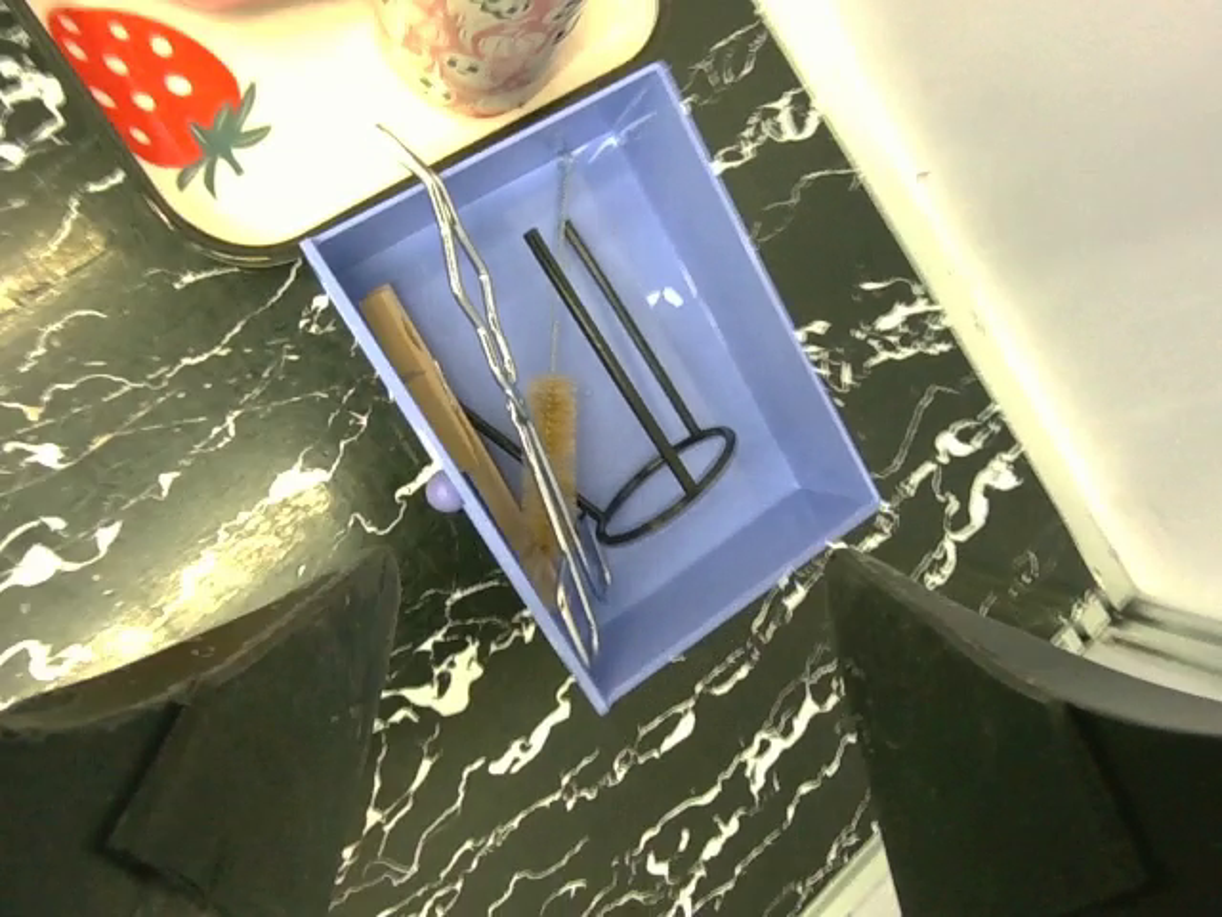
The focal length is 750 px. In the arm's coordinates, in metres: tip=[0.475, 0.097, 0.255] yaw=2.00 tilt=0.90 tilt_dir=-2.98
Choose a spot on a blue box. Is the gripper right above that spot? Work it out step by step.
Blue box: at (745, 430)
Spot straight below the gripper: (490, 513)
Gap right in the image ~ 0.150 m
Gap up in the image ~ 0.036 m
Image right, in the arm's axes = (cos(yaw), sin(yaw)) = (cos(2.00), sin(2.00)) = (-0.416, 0.909)
Image up, in the arm's axes = (-sin(yaw), cos(yaw)) = (-0.909, -0.416)
Move = gap right * image right + gap up * image up = 0.150 * (-0.416, 0.909) + 0.036 * (-0.909, -0.416) = (-0.095, 0.121) m
New position = tip + move = (0.475, 0.097) + (-0.095, 0.121) = (0.380, 0.218) m
Length of the move = sqrt((-0.095)**2 + 0.121**2) = 0.154 m
Lined up (within 0.02 m)? 0.154 >= 0.02, so no
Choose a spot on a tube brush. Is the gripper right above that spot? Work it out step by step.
Tube brush: at (556, 409)
Spot straight below the gripper: (490, 513)
Gap right in the image ~ 0.041 m
Gap up in the image ~ 0.045 m
Image right, in the arm's axes = (cos(yaw), sin(yaw)) = (cos(2.00), sin(2.00)) = (-0.416, 0.909)
Image up, in the arm's axes = (-sin(yaw), cos(yaw)) = (-0.909, -0.416)
Move = gap right * image right + gap up * image up = 0.041 * (-0.416, 0.909) + 0.045 * (-0.909, -0.416) = (-0.058, 0.019) m
New position = tip + move = (0.475, 0.097) + (-0.058, 0.019) = (0.417, 0.116) m
Length of the move = sqrt((-0.058)**2 + 0.019**2) = 0.061 m
Lined up (within 0.02 m)? 0.061 >= 0.02, so no
